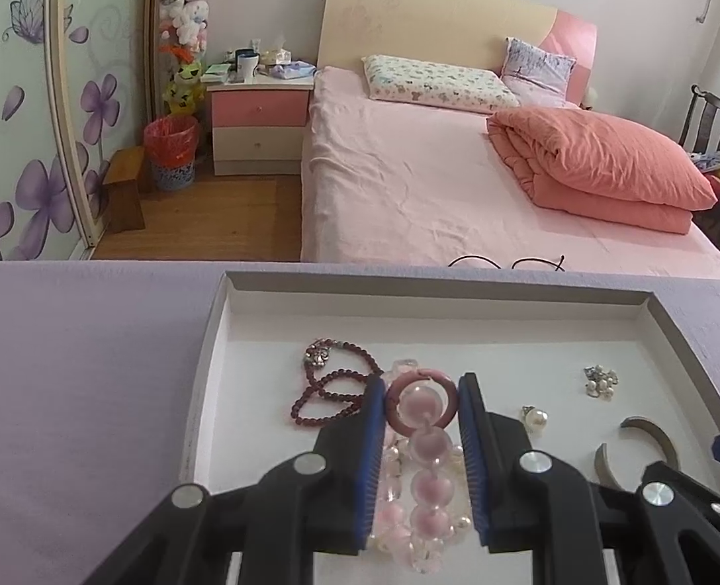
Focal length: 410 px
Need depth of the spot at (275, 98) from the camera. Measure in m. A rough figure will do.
about 1.58 m
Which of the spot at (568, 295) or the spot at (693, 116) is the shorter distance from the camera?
the spot at (568, 295)
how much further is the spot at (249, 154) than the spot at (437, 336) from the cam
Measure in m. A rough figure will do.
about 1.49 m
